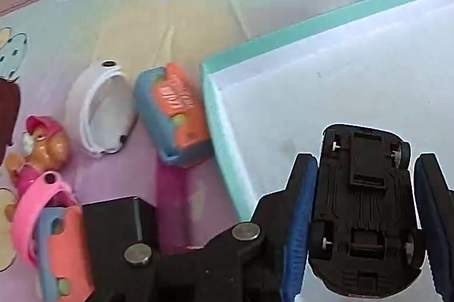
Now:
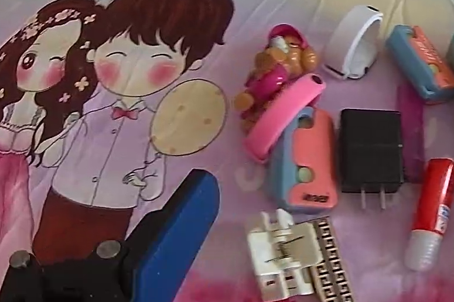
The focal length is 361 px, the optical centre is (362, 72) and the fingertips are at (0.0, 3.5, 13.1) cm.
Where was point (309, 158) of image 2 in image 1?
[65, 267]
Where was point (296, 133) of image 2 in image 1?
[50, 241]
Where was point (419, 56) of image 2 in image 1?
[160, 109]
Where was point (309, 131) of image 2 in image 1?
[62, 237]
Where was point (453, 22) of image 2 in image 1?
[232, 36]
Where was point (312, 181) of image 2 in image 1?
[71, 293]
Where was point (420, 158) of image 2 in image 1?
[184, 241]
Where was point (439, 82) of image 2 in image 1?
[180, 141]
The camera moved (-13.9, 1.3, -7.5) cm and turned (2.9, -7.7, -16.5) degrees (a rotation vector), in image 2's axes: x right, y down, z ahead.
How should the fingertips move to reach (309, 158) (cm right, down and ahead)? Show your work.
Same point in image 1: (65, 267)
Lens distortion: too large to triangulate
Estimated depth: about 21.8 cm
Right of the camera = (x - centre x) * depth / focal length = (309 - 362) * 21.8 / 361 = -3.2 cm
Down from the camera = (y - centre y) * depth / focal length = (158 - 72) * 21.8 / 361 = 5.2 cm
From the fingertips = (right, down, depth) - fingertips = (-3.2, 5.2, 21.8) - (0.0, 3.5, 13.1) = (-3.2, 1.7, 8.7) cm
If I closed now, would that point be between the fingertips? no
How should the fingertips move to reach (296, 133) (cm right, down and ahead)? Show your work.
Same point in image 1: (50, 241)
Lens distortion: too large to triangulate
Estimated depth: about 22.4 cm
Right of the camera = (x - centre x) * depth / focal length = (296 - 362) * 22.4 / 361 = -4.1 cm
Down from the camera = (y - centre y) * depth / focal length = (133 - 72) * 22.4 / 361 = 3.8 cm
From the fingertips = (right, down, depth) - fingertips = (-4.1, 3.8, 22.4) - (0.0, 3.5, 13.1) = (-4.1, 0.3, 9.3) cm
If I closed now, would that point be between the fingertips? no
